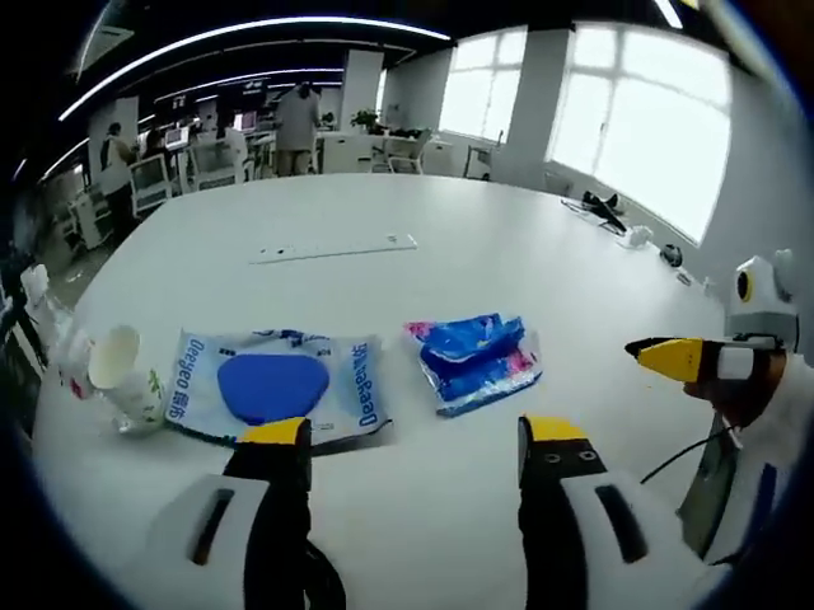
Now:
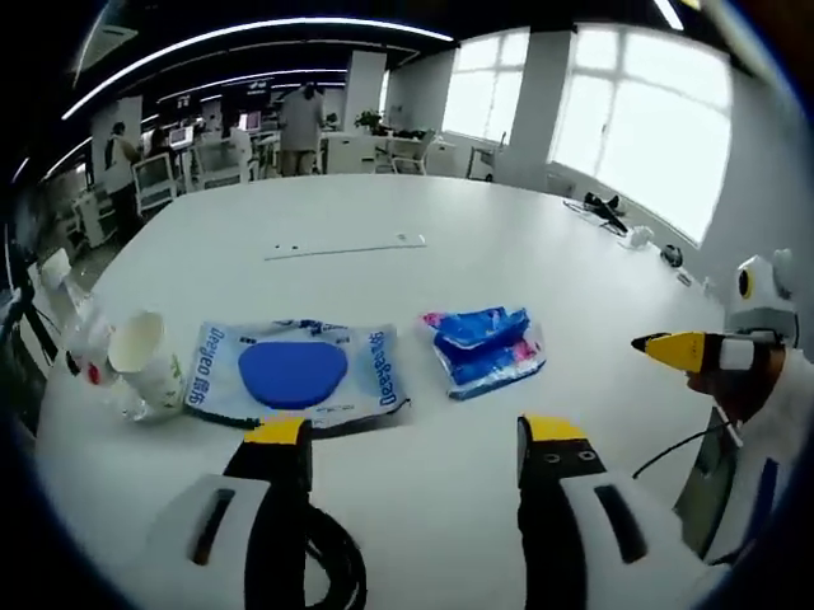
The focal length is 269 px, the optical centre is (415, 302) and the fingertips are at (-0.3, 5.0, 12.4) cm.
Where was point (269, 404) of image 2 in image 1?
[246, 421]
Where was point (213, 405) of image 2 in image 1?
[192, 421]
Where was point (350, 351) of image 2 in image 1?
[331, 364]
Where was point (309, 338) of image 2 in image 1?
[290, 350]
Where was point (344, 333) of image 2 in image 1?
[325, 345]
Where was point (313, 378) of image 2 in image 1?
[293, 393]
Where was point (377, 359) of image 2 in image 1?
[358, 374]
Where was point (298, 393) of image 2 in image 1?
[277, 409]
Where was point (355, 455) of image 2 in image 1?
[337, 475]
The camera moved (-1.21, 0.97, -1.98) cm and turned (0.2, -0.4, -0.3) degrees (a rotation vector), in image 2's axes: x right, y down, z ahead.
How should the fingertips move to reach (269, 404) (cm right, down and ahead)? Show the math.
In image 1: (246, 421)
Lens distortion: too large to triangulate
Estimated depth ≈ 19.4 cm
Right of the camera ≈ -12.6 cm
Down from the camera ≈ 8.8 cm
Offset = (right, down, depth) − fingertips = (-12.6, 8.8, 19.4) − (-0.3, 5.0, 12.4) = (-12.3, 3.8, 7.0) cm
Between the fingers? no
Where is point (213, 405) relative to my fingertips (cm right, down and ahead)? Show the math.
In image 1: (192, 421)
Lens distortion: too large to triangulate
Estimated depth ≈ 17.2 cm
Right of the camera ≈ -17.6 cm
Down from the camera ≈ 9.1 cm
Offset = (right, down, depth) − fingertips = (-17.6, 9.1, 17.2) − (-0.3, 5.0, 12.4) = (-17.3, 4.1, 4.8) cm
Between the fingers? no
